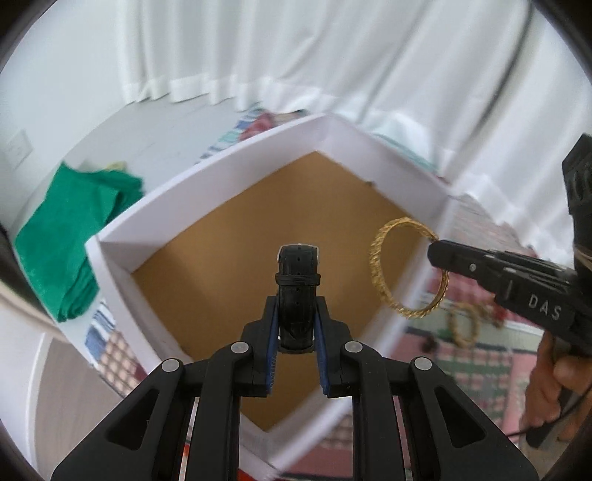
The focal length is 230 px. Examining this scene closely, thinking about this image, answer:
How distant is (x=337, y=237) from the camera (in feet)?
1.165

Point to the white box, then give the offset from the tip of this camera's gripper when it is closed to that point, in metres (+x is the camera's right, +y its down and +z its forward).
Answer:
(207,178), offset (-0.118, -0.126, 0.158)

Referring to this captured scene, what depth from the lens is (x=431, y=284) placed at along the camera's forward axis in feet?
1.101

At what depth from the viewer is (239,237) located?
329 millimetres

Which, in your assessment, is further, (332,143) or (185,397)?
(332,143)

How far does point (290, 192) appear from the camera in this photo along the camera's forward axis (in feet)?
1.281

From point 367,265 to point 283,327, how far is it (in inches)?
10.18

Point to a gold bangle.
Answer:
(381,274)

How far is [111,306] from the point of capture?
0.159 metres

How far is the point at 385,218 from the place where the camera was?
39.4cm

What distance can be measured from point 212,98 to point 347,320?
0.678 m

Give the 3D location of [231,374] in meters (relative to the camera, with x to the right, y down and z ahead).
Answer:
(-0.020, 0.041, 0.063)

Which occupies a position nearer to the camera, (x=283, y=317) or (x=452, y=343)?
(x=283, y=317)

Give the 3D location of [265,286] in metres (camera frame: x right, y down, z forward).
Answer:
(-0.038, 0.054, 0.297)

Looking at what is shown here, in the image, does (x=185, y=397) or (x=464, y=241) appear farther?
(x=464, y=241)

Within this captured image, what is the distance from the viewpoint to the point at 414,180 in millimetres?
360

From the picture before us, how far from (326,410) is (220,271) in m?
0.219

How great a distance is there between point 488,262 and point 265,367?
15.4 centimetres

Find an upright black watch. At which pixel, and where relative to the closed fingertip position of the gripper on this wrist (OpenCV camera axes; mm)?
[298,281], offset (2, -18, -28)

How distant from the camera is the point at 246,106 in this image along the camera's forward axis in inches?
21.47
